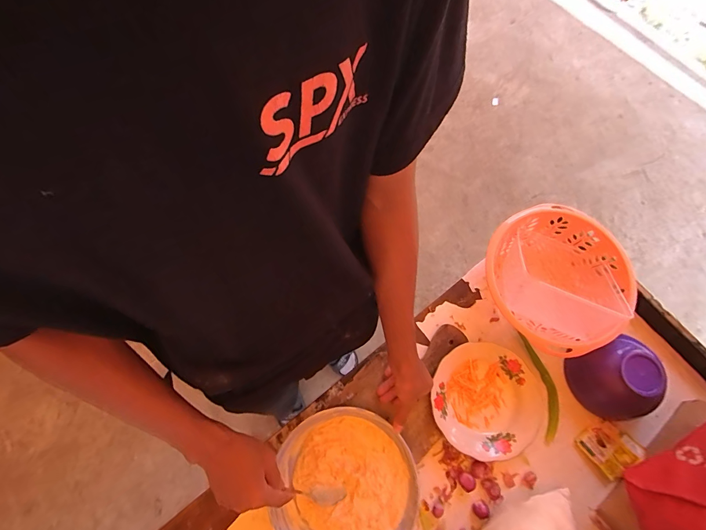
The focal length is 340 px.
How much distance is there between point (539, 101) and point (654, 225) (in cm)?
74.6

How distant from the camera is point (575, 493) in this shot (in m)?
0.551

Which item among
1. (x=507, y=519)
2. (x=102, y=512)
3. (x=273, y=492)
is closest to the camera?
(x=273, y=492)

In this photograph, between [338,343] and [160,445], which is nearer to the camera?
[338,343]

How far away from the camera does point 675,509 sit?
412mm

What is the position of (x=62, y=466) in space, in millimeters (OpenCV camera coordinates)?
(-993, 688, 1166)

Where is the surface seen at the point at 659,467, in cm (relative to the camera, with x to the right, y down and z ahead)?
(41.8, 27.6, 46.6)

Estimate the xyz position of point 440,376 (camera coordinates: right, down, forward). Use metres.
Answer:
(0.151, 0.191, 0.587)

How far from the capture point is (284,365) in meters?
0.412

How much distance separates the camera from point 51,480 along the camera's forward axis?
3.815 feet

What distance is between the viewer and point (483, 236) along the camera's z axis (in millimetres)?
1439

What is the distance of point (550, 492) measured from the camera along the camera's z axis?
0.531m

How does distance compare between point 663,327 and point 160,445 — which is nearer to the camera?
point 663,327

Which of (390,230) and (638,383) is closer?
(390,230)

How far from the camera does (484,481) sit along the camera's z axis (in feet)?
1.807

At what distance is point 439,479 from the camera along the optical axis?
1.838ft

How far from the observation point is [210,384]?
1.308 ft

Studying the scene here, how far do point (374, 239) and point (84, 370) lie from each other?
1.074 feet

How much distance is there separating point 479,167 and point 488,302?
116.9 centimetres

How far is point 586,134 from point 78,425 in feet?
7.789

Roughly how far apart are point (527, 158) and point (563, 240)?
1094mm

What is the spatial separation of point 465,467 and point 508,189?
50.10 inches

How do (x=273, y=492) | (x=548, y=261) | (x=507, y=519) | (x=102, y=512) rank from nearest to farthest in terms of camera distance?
(x=273, y=492)
(x=507, y=519)
(x=548, y=261)
(x=102, y=512)
